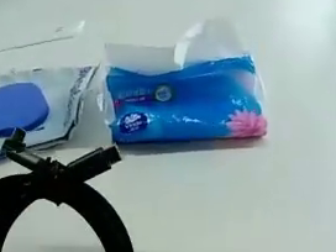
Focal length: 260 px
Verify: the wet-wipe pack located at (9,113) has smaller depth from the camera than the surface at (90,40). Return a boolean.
true
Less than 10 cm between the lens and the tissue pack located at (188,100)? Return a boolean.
false
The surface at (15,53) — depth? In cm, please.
38.2 cm
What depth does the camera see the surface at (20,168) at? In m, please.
0.216 m
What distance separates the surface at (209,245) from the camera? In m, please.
0.171 m
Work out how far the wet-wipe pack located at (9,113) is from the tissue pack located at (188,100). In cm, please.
19.3 cm
